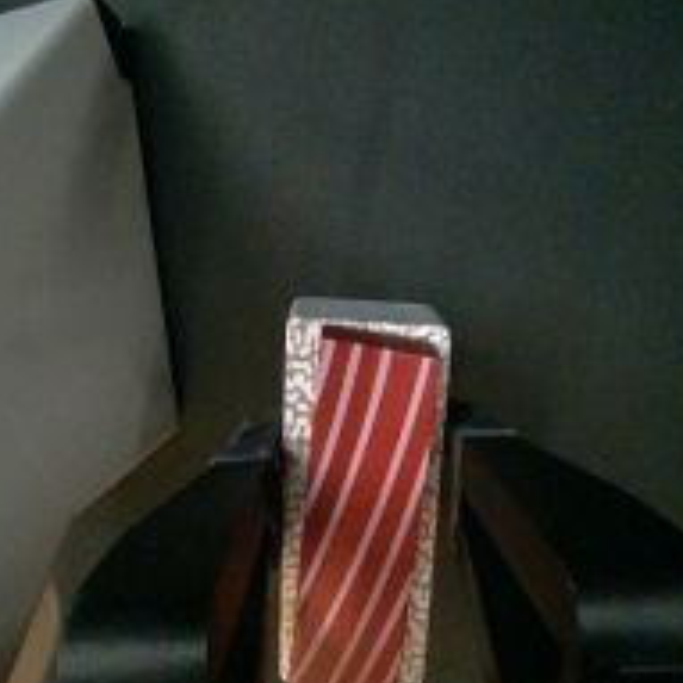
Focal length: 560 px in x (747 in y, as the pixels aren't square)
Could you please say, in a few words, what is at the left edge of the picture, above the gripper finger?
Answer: A plain grey, flat-sided object
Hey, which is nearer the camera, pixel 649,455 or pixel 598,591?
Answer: pixel 598,591
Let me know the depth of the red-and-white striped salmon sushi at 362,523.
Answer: approximately 120 millimeters
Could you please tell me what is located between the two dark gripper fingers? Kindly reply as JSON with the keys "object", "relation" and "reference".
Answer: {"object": "red-and-white striped block", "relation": "between", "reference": "two dark gripper fingers"}
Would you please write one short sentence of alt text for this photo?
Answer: A block with a red-and-white striped face sits between two dark gripper fingers against a dark background.
